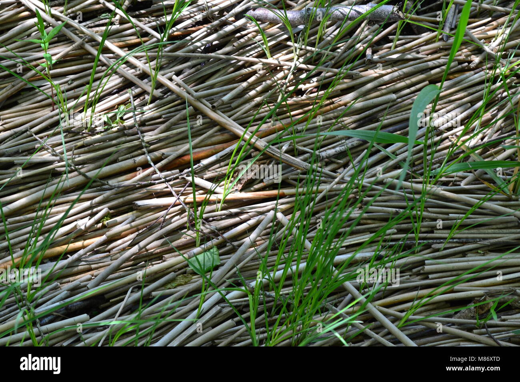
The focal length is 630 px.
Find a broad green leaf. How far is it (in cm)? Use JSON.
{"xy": [415, 120], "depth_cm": 67.8}
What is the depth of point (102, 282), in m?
0.86
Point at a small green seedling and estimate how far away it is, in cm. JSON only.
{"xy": [45, 39], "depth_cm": 96.5}
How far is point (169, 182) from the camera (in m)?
0.94
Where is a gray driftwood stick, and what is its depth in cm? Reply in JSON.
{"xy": [327, 12], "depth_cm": 102.6}
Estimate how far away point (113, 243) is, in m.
0.89
